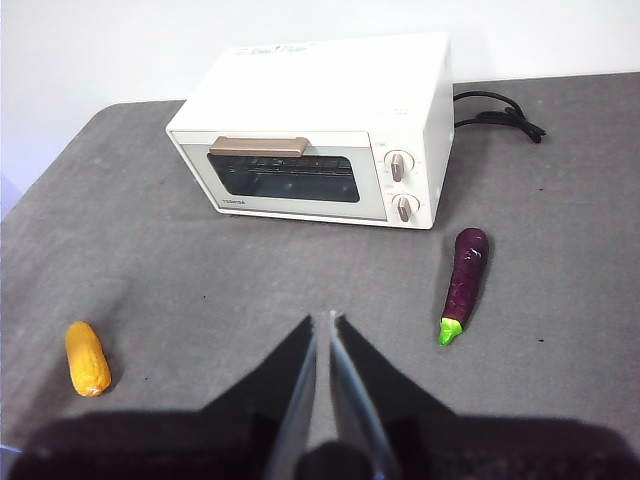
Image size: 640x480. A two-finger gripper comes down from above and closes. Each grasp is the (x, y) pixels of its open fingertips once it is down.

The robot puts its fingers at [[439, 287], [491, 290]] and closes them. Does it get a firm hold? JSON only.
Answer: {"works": true}

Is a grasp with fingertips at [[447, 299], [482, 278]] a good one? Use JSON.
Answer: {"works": false, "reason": "too_narrow"}

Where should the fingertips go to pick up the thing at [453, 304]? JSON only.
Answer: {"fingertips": [[443, 285], [487, 292]]}

